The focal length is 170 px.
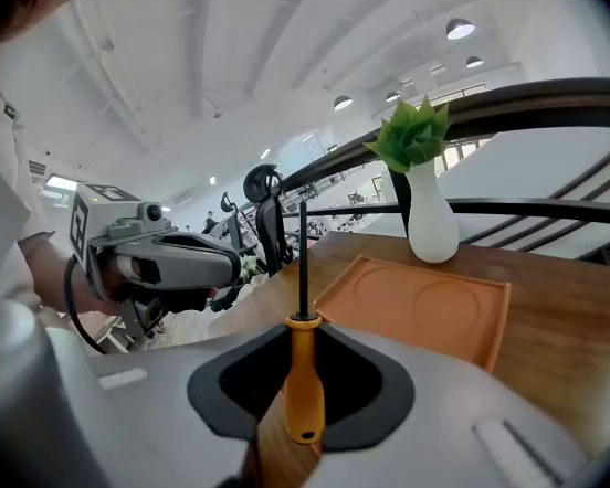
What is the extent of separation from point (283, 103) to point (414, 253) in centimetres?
520.8

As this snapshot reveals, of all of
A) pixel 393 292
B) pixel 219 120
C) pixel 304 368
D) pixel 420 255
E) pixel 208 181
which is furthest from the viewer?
pixel 208 181

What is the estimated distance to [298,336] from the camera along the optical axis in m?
0.10

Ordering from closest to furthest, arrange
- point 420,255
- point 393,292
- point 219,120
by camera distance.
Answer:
1. point 393,292
2. point 420,255
3. point 219,120

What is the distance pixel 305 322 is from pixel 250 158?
490.3 cm

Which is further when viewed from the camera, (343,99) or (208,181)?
(208,181)

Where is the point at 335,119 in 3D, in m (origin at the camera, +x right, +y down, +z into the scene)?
(0.988, -4.056, 4.702)

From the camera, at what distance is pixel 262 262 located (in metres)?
1.24

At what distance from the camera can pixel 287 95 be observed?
3.68 m

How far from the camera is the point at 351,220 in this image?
5.51m

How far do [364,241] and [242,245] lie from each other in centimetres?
112.9

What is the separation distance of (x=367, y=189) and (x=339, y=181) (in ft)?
4.82

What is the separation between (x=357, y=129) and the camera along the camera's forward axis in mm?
5230

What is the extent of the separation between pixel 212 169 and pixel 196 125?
3.785 ft

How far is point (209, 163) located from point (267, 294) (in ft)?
14.59

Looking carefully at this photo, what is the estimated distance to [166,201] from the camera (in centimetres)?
340.3

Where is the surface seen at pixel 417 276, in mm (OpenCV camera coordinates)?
(166, 48, 219)

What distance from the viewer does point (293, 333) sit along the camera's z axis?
97mm

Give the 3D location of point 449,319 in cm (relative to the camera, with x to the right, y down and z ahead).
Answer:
(16.3, 8.5, 14.5)

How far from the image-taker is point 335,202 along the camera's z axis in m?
5.80

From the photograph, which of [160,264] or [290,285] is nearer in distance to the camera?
[160,264]

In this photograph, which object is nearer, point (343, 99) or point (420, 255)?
point (420, 255)

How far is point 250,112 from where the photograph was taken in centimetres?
348.2
